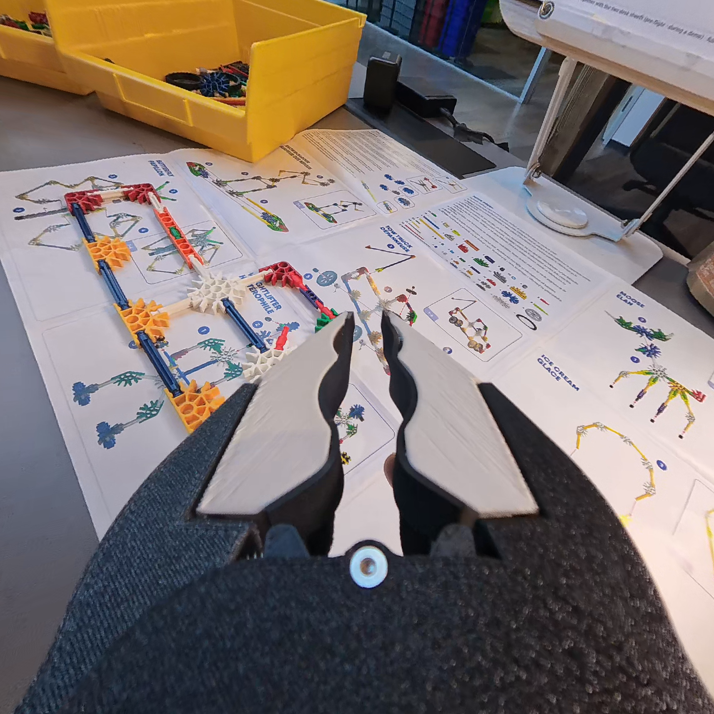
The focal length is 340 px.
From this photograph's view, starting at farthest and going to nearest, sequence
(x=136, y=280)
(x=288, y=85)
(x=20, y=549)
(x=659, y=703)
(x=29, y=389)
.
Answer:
(x=288, y=85) > (x=136, y=280) > (x=29, y=389) > (x=20, y=549) > (x=659, y=703)

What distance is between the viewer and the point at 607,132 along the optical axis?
2.793 m

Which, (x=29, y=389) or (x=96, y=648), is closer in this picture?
(x=96, y=648)

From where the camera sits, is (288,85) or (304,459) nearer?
(304,459)

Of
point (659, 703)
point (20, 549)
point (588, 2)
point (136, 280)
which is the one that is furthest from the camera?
point (588, 2)

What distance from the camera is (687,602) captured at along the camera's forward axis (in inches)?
6.42

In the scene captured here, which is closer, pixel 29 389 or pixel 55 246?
pixel 29 389

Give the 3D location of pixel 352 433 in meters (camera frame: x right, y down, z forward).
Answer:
(-0.002, 0.045, 0.197)

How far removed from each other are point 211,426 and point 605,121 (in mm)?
2171

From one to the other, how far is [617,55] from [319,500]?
0.401m

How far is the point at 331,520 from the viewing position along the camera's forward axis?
0.167 m

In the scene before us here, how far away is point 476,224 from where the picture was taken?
1.162ft

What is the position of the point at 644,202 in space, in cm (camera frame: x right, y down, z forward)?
(195.1, -104.3, 216.2)

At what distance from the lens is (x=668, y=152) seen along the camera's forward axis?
1430 millimetres

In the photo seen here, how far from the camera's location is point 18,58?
357 millimetres

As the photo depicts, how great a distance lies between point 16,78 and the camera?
0.384m

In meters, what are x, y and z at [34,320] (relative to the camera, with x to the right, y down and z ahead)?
(-0.194, -0.022, 0.212)

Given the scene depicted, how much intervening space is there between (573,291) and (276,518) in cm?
34.1

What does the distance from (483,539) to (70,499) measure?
7.26 inches

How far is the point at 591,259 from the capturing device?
34.6 centimetres

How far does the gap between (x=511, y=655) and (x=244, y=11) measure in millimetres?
717

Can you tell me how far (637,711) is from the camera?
0.038 m
